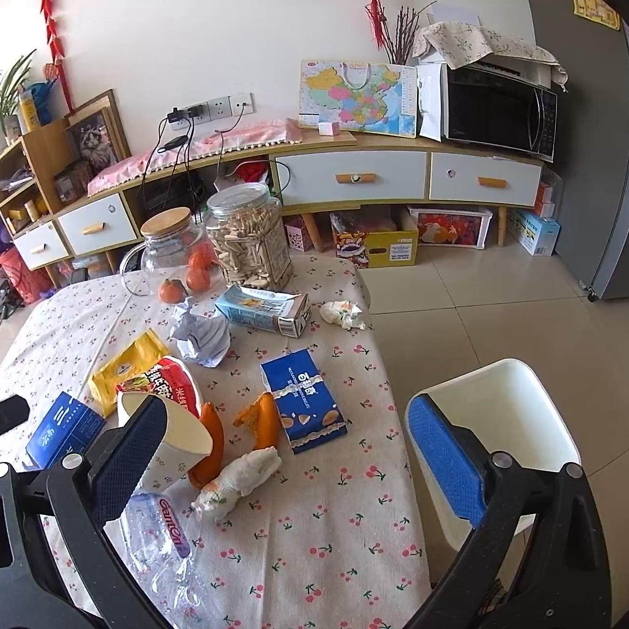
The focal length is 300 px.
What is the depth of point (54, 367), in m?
0.395
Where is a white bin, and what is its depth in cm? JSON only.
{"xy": [502, 402], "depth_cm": 37.8}
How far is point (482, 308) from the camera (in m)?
0.772
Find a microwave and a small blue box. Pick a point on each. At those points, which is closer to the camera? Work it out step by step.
Microwave: at (489, 105), depth ≈ 56.6 cm
Small blue box: at (312, 420), depth ≈ 27.2 cm
Depths: 27.2 < 56.6
Closer: small blue box
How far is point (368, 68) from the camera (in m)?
0.748
